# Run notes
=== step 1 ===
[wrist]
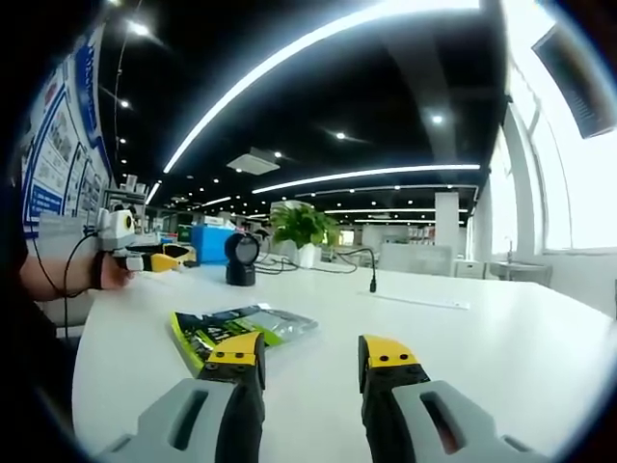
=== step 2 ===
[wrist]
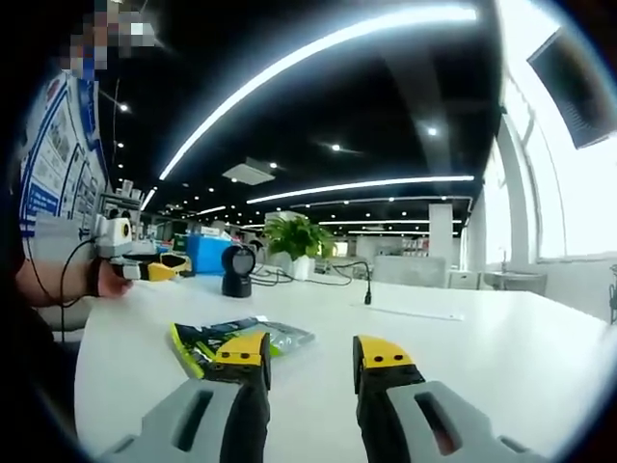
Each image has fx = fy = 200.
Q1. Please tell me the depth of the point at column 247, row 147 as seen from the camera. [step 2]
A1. 135.5in, roughly.

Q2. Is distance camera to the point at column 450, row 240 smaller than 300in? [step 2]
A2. yep

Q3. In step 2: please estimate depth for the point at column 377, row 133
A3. Depth: 110.5in.

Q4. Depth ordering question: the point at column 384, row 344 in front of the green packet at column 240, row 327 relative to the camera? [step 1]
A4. yep

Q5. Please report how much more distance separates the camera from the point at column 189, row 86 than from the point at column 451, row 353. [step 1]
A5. My estimate is 64.0in.

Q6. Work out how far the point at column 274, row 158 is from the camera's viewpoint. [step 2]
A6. Estimated at 150.8in.

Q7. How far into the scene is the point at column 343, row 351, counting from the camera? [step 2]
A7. Close to 9.6in.

